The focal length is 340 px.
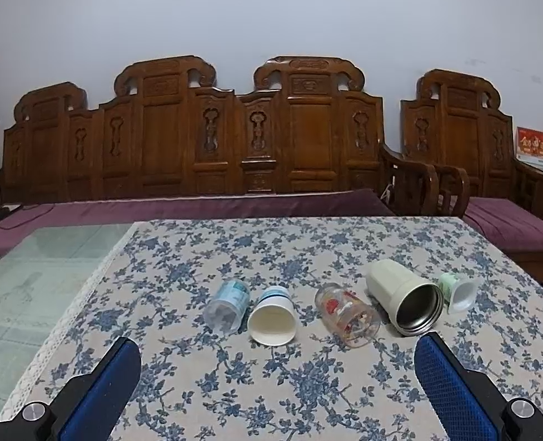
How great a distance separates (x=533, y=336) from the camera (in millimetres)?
441

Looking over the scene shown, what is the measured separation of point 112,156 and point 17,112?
759 mm

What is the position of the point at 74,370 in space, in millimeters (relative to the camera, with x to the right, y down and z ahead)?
(-291, 214, 404)

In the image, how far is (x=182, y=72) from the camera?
1506 mm

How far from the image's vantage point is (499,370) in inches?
15.26

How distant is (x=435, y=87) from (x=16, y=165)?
2.350 meters

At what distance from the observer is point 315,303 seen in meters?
0.542

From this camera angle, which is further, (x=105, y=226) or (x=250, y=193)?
(x=250, y=193)

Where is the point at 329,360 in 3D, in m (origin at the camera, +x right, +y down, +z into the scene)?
(0.082, 0.196, 0.445)

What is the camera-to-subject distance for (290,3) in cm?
142.1

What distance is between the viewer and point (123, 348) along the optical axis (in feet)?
0.333

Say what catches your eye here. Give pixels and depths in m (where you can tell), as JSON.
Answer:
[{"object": "cream steel-lined tumbler", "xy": [403, 298], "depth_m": 0.458}, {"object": "small pale green cup", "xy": [461, 292], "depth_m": 0.529}, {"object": "carved wooden sofa", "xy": [196, 153], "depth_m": 1.575}, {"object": "blue-flowered tablecloth", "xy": [279, 420], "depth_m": 0.350}, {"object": "white paper cup", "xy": [272, 323], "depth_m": 0.473}, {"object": "clear plastic cup", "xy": [228, 306]}]

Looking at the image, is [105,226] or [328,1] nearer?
[105,226]

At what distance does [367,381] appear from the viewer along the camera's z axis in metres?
0.405

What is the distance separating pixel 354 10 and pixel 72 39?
1.488 m

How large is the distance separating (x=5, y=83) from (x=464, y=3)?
8.808 feet

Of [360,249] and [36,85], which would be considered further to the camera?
[36,85]

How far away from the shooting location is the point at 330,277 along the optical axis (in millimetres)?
664
